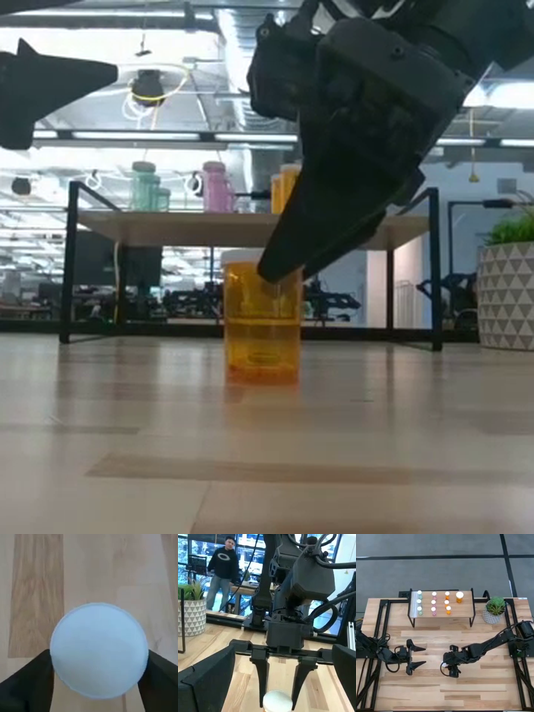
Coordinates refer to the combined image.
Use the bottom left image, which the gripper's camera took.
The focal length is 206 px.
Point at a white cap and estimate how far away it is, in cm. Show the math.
Location: (98, 649)
Edge pixels: (55, 628), (143, 672)
Size in pixels = sqrt((143 - 55)**2 + (672 - 628)**2) = 98 px
Physical size ~ 4.4 cm
Distance = focal length * physical size / size in pixels = 206 * 4.4 / 98 = 9.2 cm
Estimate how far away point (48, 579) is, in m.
0.180
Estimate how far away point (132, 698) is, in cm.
14.8
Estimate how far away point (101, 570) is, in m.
0.177
